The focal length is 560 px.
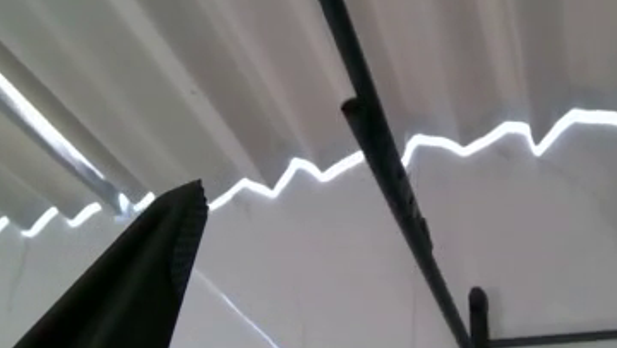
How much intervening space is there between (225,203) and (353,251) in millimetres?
443

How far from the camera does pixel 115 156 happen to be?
63.22 inches

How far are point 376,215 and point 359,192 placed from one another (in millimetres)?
89

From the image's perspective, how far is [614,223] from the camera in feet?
3.79

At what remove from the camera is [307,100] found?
4.536ft

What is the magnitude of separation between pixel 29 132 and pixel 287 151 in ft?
2.23

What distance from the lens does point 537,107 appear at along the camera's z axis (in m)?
1.29

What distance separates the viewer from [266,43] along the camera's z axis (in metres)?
1.26

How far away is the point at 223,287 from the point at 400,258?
468 mm

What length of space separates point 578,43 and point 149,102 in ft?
3.30

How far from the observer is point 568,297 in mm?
1104

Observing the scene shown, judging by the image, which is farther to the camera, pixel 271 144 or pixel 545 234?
pixel 271 144

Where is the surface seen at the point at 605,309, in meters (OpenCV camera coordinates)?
(0.602, 0.274, 1.060)

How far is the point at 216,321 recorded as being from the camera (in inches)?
55.19

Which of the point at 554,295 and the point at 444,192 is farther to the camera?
the point at 444,192

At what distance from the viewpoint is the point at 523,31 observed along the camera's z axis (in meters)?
1.15

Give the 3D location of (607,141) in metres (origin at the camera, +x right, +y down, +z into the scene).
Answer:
(0.717, -0.080, 1.280)

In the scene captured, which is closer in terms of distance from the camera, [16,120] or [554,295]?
[554,295]

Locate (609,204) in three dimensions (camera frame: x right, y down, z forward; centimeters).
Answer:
(67.5, 6.8, 119.0)

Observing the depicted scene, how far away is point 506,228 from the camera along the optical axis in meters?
1.25

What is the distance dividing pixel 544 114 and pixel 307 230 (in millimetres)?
656
